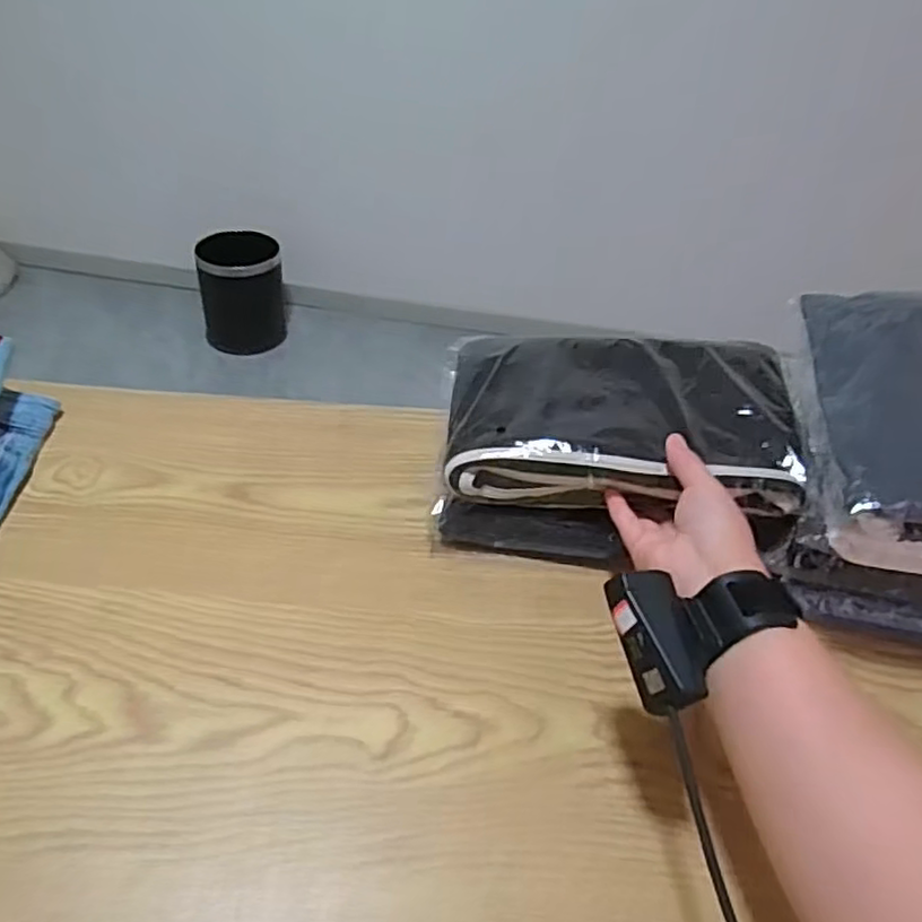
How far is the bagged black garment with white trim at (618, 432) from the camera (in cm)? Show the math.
Endpoints: (449, 416), (799, 430)
Physical size ≈ 26.8 cm
Size in pixels = √((799 - 449)² + (430 - 416)²) = 350 px
Focal length ≈ 720 px
Depth = focal length · physical size / size in pixels = 720 · 26.8 / 350 = 55.1 cm
